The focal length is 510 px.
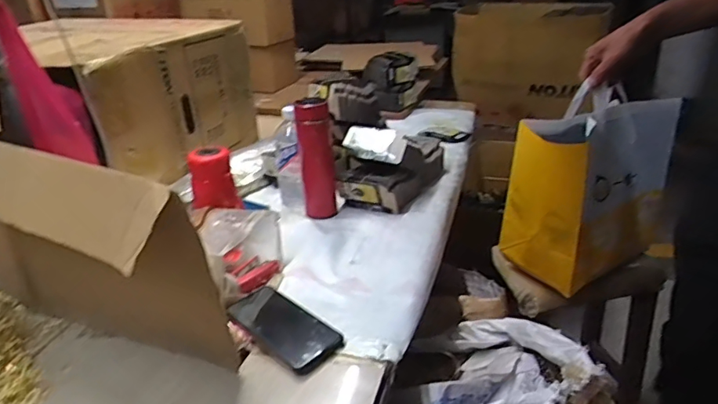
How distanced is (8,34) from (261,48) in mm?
1096

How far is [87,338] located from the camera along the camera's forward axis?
69.5cm

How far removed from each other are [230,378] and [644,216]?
93.2 cm

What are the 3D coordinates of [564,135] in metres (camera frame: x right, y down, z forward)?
(0.446, -0.144, 1.096)

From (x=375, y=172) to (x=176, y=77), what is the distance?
1.494 feet

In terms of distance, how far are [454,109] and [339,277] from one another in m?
0.976

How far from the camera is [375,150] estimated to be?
40.87 inches

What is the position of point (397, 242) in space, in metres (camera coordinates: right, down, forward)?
(0.066, 0.070, 0.871)

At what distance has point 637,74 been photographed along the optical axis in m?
1.055

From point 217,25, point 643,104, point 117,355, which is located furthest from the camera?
point 217,25

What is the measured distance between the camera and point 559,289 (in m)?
1.030

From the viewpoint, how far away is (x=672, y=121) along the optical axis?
1024 millimetres

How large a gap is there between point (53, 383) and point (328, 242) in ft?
1.415

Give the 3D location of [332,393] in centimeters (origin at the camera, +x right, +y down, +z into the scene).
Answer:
(-3.0, 21.6, 58.0)

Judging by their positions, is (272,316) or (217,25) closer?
(272,316)

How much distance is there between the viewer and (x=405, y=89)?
5.118 feet

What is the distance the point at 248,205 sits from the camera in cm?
101.8

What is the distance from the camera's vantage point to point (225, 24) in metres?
1.180

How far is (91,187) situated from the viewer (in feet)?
1.720

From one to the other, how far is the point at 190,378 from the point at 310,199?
17.74 inches

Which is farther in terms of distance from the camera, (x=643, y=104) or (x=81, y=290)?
(x=643, y=104)

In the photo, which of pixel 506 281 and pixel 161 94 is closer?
pixel 161 94

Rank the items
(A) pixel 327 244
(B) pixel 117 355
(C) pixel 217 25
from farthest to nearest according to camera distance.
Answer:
(C) pixel 217 25
(A) pixel 327 244
(B) pixel 117 355
